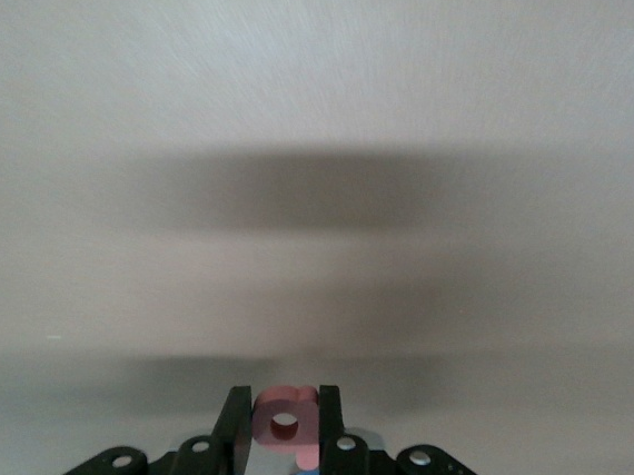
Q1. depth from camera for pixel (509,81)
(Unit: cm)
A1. around 15 cm

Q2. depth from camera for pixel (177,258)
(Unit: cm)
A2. around 16 cm

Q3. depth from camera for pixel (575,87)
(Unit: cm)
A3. around 15 cm

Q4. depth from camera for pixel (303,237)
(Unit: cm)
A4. around 16 cm

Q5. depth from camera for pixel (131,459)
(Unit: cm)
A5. around 11 cm

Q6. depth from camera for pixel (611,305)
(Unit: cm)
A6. around 17 cm

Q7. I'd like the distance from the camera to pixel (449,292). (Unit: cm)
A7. around 17 cm

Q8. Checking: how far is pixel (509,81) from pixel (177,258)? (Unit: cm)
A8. around 14 cm

